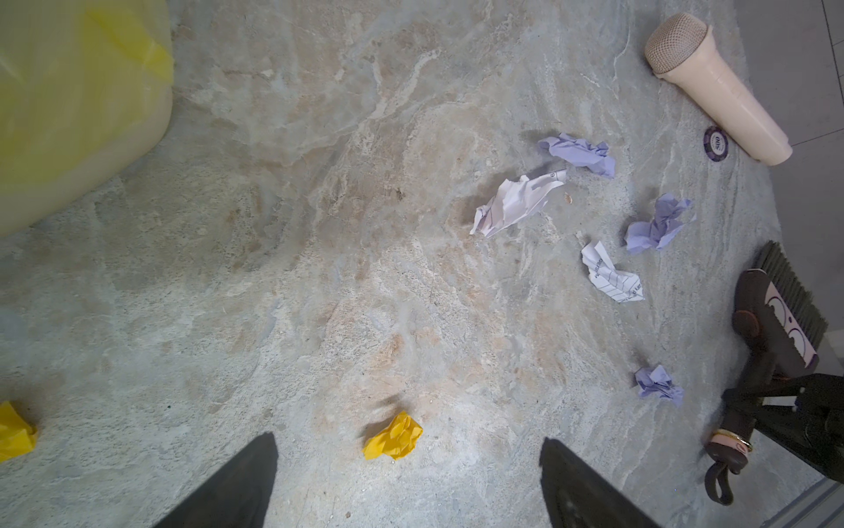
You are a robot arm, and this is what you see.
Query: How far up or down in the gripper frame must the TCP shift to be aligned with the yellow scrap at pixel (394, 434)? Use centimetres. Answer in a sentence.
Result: The up/down move of the end effector in its own frame that lines it up with the yellow scrap at pixel (394, 434) is 10.3 cm down.
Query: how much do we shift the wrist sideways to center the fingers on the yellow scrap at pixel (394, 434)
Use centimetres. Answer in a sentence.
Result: Centering the tool tip on the yellow scrap at pixel (394, 434) calls for a sideways translation of 0.8 cm to the left.
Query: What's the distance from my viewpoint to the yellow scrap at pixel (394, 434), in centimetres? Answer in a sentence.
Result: From the viewpoint of this photo, the yellow scrap at pixel (394, 434) is 21.7 cm away.
